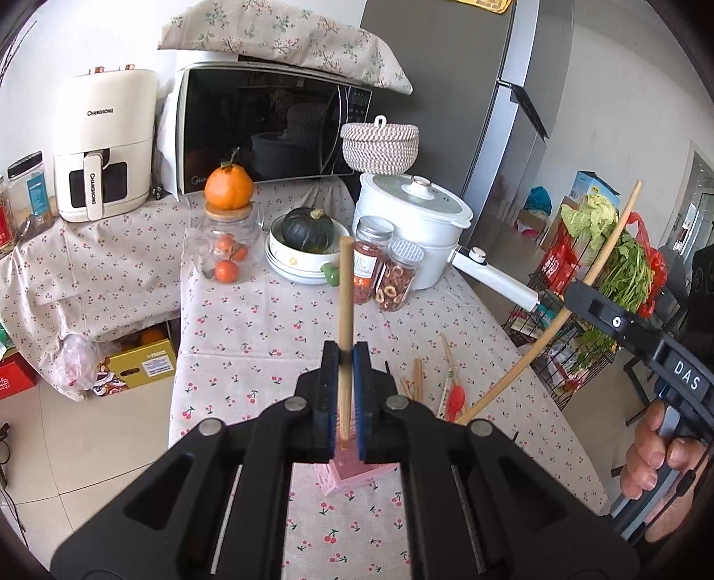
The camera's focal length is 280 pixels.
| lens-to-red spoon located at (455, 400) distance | 34 centimetres. |
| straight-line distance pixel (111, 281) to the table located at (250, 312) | 33 centimetres. |
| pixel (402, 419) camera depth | 7 centimetres. |
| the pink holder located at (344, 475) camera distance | 17 centimetres. |
